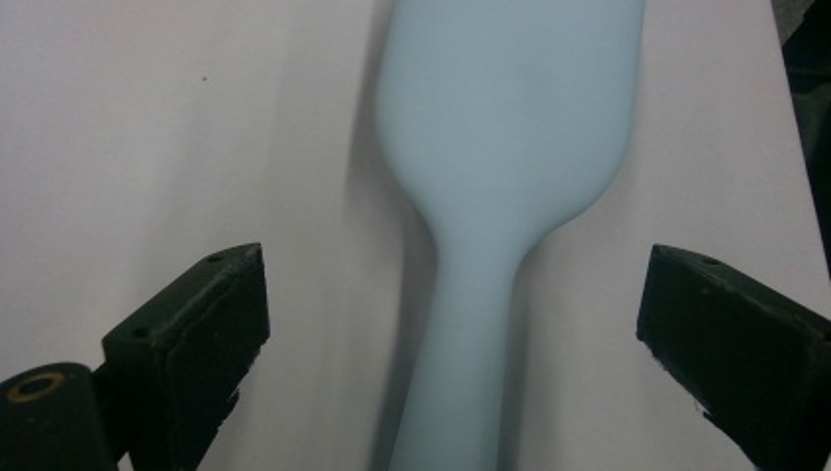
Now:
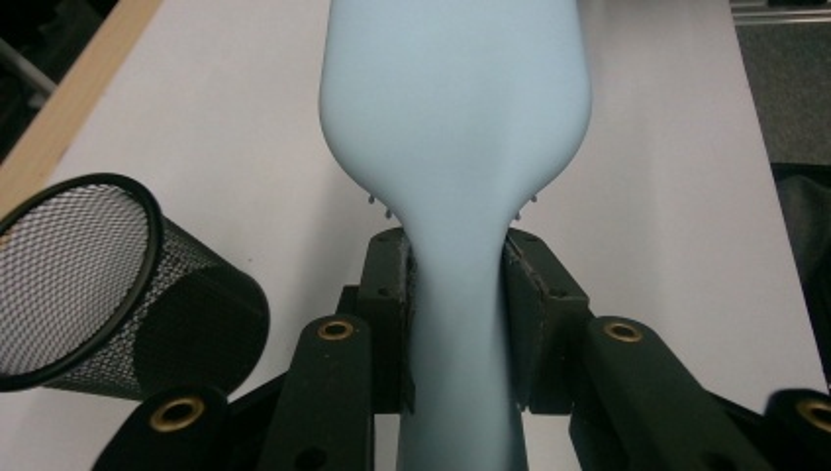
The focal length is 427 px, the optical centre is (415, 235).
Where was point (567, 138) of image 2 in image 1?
moved
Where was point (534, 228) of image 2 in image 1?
[433, 171]
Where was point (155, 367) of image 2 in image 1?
out of view
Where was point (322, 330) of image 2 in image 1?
on the gripper
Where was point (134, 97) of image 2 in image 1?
out of view
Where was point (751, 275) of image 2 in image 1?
[756, 236]
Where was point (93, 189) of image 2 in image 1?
out of view
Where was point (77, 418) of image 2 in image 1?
out of view
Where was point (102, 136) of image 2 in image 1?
out of view
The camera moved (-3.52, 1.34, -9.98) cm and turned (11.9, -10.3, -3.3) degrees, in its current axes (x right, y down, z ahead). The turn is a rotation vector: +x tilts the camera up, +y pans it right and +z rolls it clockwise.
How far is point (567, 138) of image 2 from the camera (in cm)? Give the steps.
In image 1: it moved, so can't triangulate
Depth: about 8.9 cm
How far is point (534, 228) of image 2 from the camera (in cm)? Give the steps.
In image 1: (433, 171)
Lens distortion: small
With the camera's turn undone = (433, 171) rotated by (-11.9, 10.3, 3.3) degrees = (512, 263)
Parallax in y = 263 - 228 = 35 px
Pixels from centre = 263 - 235 = 28 px
Depth = (focal length * move down - pixels from centre * move ahead) / parallax = (427 * 1.34 - 28 * (-9.98)) / 35 = (572.18 - (-279.44)) / 35 = 851.62 / 35 = 24.3 cm
